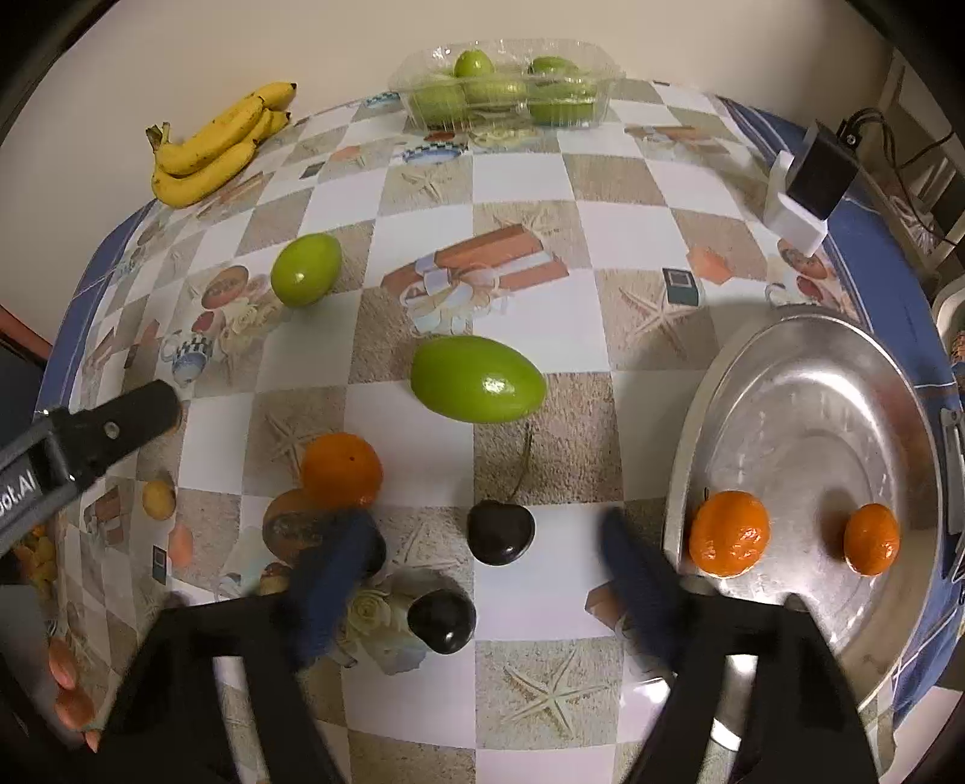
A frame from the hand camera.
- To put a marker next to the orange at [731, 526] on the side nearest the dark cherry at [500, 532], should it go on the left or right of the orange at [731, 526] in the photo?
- Left
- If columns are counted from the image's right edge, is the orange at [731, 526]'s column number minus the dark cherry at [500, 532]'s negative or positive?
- Negative
